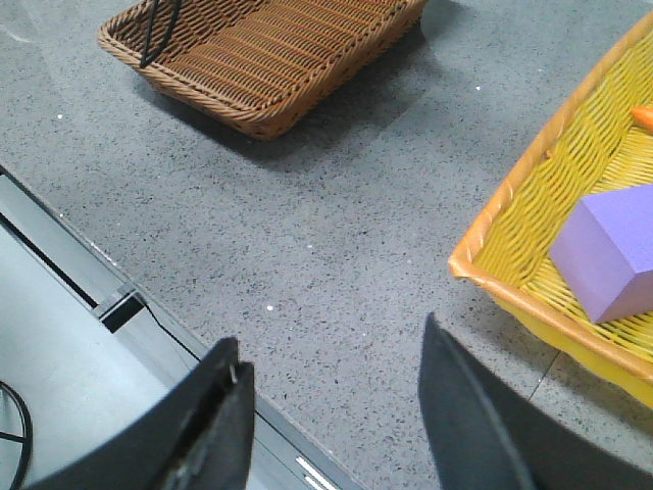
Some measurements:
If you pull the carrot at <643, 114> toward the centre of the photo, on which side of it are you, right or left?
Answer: left
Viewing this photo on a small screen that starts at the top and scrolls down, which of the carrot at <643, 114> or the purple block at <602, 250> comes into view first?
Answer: the carrot
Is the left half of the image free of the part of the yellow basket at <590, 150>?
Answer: yes
